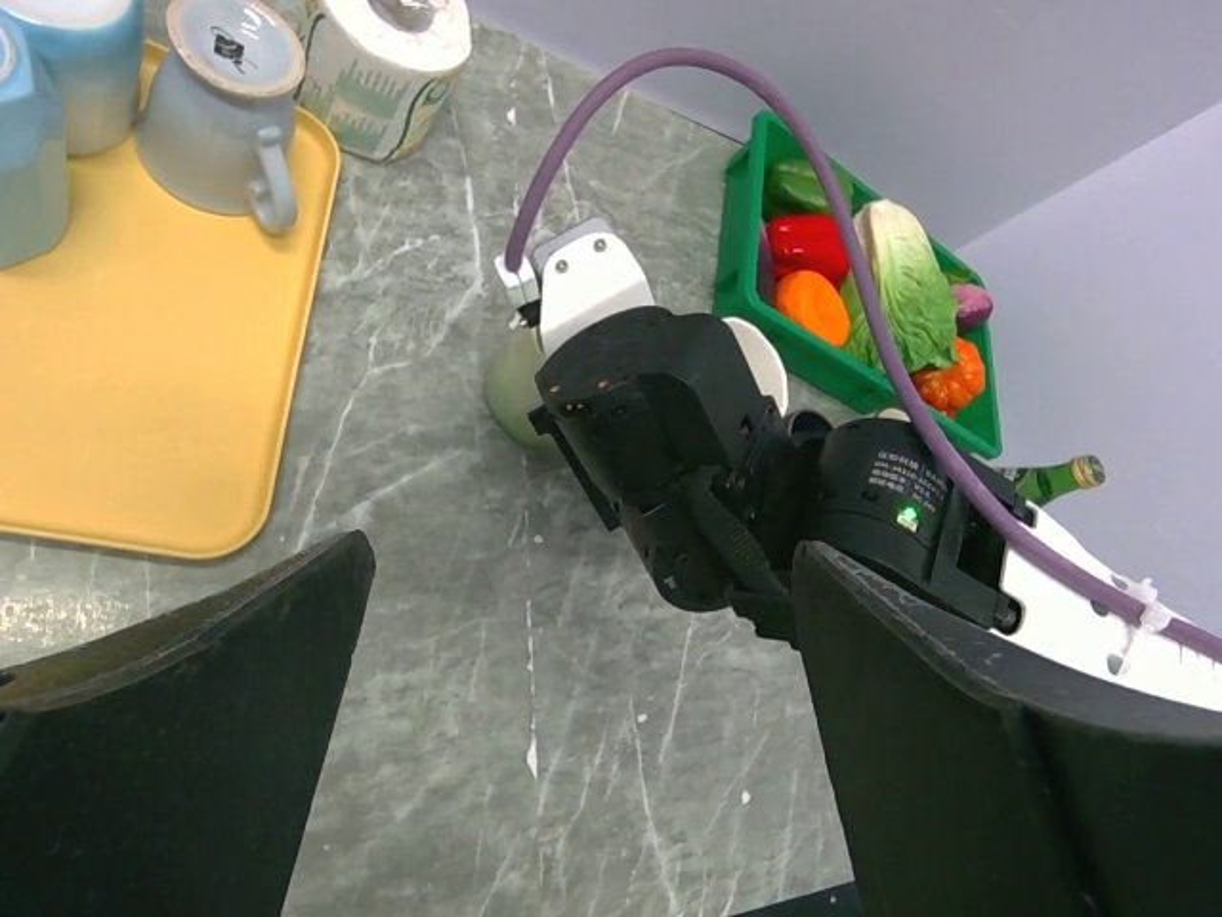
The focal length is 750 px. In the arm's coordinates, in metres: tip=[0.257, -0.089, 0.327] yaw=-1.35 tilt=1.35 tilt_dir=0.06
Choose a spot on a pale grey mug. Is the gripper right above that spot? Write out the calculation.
Pale grey mug: at (214, 132)
Going straight down, the gripper lands at: (258, 694)
Gap right in the picture ~ -0.090 m
Gap up in the picture ~ 0.279 m
Picture right, in the arm's axes = (cos(yaw), sin(yaw)) = (cos(-1.35), sin(-1.35)) = (0.219, -0.976)
Picture up, in the arm's axes = (-sin(yaw), cos(yaw)) = (0.976, 0.219)
Move = gap right * picture right + gap up * picture up = -0.090 * (0.219, -0.976) + 0.279 * (0.976, 0.219) = (0.253, 0.149) m
Goal = tip + move = (0.257, -0.089) + (0.253, 0.149) = (0.510, 0.060) m
Distance to move = sqrt(0.253**2 + 0.149**2) = 0.294 m
Lined up (within 0.02 m)? 0.294 >= 0.02, so no
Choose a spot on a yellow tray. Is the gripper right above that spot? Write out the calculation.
Yellow tray: at (155, 335)
Going straight down, the gripper lands at: (258, 694)
Gap right in the picture ~ -0.090 m
Gap up in the picture ~ 0.183 m
Picture right, in the arm's axes = (cos(yaw), sin(yaw)) = (cos(-1.35), sin(-1.35)) = (0.219, -0.976)
Picture up, in the arm's axes = (-sin(yaw), cos(yaw)) = (0.976, 0.219)
Move = gap right * picture right + gap up * picture up = -0.090 * (0.219, -0.976) + 0.183 * (0.976, 0.219) = (0.159, 0.128) m
Goal = tip + move = (0.257, -0.089) + (0.159, 0.128) = (0.416, 0.039) m
Distance to move = sqrt(0.159**2 + 0.128**2) = 0.204 m
Lined up (within 0.02 m)? 0.204 >= 0.02, so no
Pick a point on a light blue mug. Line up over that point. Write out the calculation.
Light blue mug: at (86, 39)
Going straight down, the gripper lands at: (258, 694)
Gap right in the picture ~ -0.149 m
Gap up in the picture ~ 0.280 m
Picture right, in the arm's axes = (cos(yaw), sin(yaw)) = (cos(-1.35), sin(-1.35)) = (0.219, -0.976)
Picture up, in the arm's axes = (-sin(yaw), cos(yaw)) = (0.976, 0.219)
Move = gap right * picture right + gap up * picture up = -0.149 * (0.219, -0.976) + 0.280 * (0.976, 0.219) = (0.241, 0.207) m
Goal = tip + move = (0.257, -0.089) + (0.241, 0.207) = (0.498, 0.118) m
Distance to move = sqrt(0.241**2 + 0.207**2) = 0.318 m
Lined up before moving (within 0.02 m)? 0.318 >= 0.02, so no
